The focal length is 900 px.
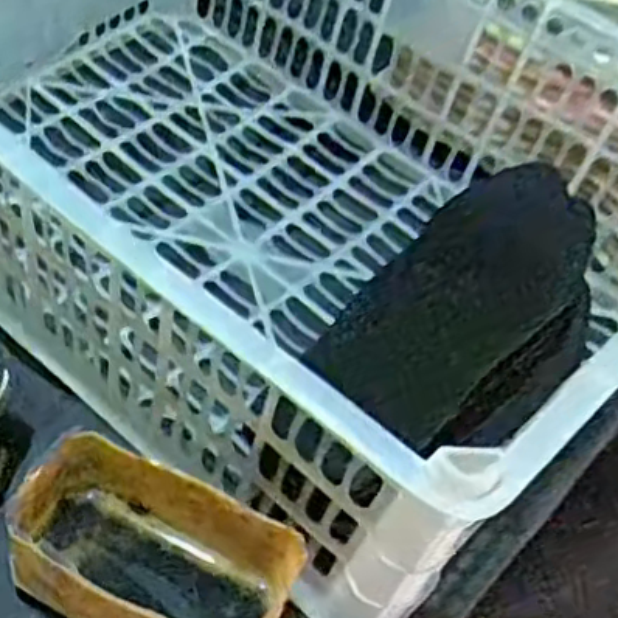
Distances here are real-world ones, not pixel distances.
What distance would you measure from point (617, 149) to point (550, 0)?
8.8 centimetres

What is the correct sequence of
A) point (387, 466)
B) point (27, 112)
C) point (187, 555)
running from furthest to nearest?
1. point (27, 112)
2. point (187, 555)
3. point (387, 466)

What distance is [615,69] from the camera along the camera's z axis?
0.553m

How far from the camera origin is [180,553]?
0.430 meters

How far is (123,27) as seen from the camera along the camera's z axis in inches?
27.19

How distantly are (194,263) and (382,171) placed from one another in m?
0.154

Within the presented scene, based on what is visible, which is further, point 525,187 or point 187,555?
point 525,187

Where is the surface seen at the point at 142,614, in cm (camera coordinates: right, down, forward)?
(-6.6, 12.3, 34.6)

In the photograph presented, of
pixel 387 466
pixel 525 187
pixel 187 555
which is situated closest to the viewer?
pixel 387 466

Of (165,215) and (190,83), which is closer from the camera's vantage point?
(165,215)

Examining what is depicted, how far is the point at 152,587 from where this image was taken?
1.404 ft

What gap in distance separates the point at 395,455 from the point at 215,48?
44.4 centimetres

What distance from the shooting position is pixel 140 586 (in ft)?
1.402

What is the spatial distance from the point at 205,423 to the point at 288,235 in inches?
7.84

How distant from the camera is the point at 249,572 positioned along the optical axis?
1.362 ft

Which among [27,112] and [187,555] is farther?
[27,112]

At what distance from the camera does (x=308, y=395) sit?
347 millimetres

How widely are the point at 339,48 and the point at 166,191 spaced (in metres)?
0.148

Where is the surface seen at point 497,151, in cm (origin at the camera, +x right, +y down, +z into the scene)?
(11.1, -9.2, 61.9)

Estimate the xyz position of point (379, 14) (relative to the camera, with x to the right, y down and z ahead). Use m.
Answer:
(0.037, -0.174, 0.615)

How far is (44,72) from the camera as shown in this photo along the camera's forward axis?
638 mm

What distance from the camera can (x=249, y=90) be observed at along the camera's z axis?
0.675 m

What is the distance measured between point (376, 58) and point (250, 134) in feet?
0.299
